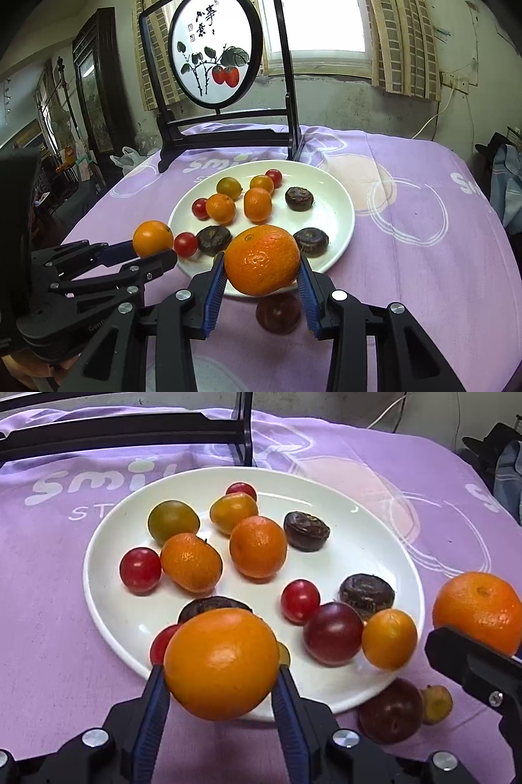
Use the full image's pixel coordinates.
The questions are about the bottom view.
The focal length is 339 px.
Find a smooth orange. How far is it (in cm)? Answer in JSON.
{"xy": [222, 664], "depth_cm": 9.9}
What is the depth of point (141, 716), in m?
0.09
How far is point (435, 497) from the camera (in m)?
0.37
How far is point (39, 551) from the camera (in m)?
0.27
